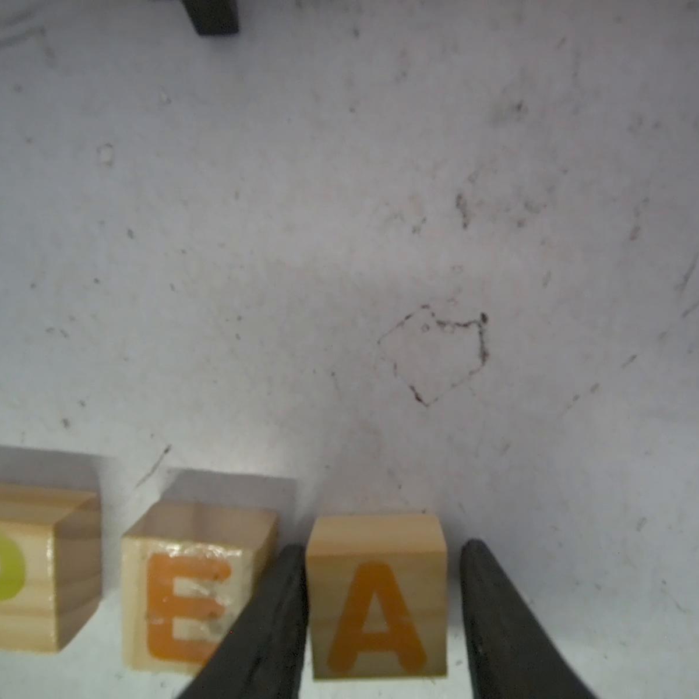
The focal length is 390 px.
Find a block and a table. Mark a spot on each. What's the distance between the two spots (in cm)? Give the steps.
Block: pixel (377, 599), depth ~ 8.4 cm
Table: pixel (434, 243), depth ~ 8.9 cm
Gap in the image plane ~ 7.3 cm
Depth gap = 8.9 - 8.4 = 0.5 cm
Distance = sqrt(gap in the image plane**2 + depth gap**2) = sqrt(7.3**2 + 0.5**2) = 7.3 cm
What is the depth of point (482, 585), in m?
0.079
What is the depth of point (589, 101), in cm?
8.5
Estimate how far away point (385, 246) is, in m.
0.089
